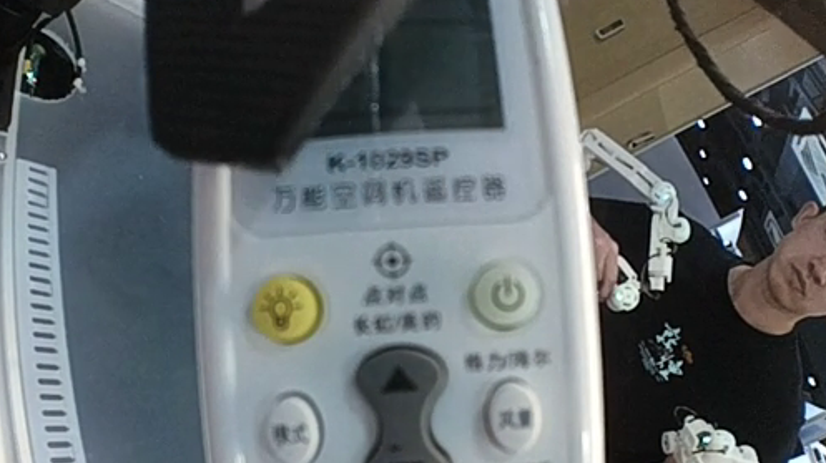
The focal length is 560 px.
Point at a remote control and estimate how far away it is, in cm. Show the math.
Location: (399, 355)
Endpoints: (198, 314), (596, 291)
Size in pixels = √((596 − 198)² + (314 − 291)²) = 399 px
True size ≈ 4.7 cm
Distance = focal length × true size ÷ size in pixels = 560 × 4.7 ÷ 399 = 6.6 cm
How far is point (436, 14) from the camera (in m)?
0.067
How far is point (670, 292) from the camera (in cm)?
87.0
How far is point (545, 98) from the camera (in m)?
0.063
